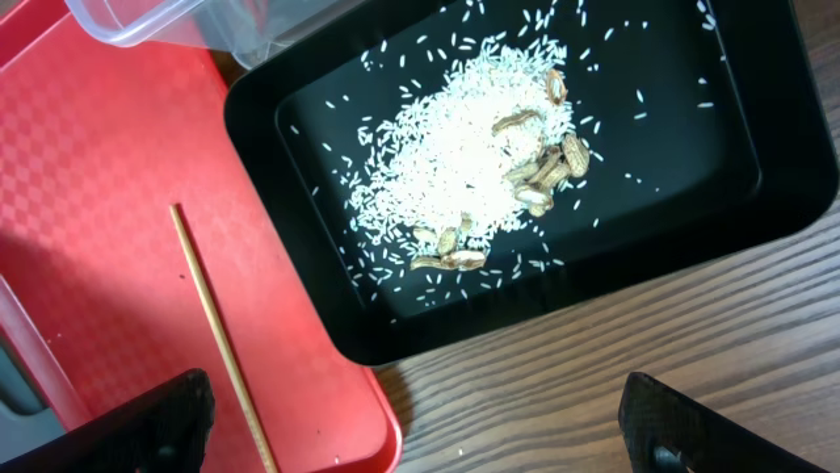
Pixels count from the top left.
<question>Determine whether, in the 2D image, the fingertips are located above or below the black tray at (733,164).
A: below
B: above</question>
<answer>A</answer>
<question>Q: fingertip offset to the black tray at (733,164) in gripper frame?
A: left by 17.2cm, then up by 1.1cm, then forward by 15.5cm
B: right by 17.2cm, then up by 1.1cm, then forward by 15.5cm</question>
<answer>B</answer>
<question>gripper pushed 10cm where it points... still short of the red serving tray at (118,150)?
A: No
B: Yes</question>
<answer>B</answer>
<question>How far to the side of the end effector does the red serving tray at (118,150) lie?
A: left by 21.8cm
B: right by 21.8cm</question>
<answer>A</answer>
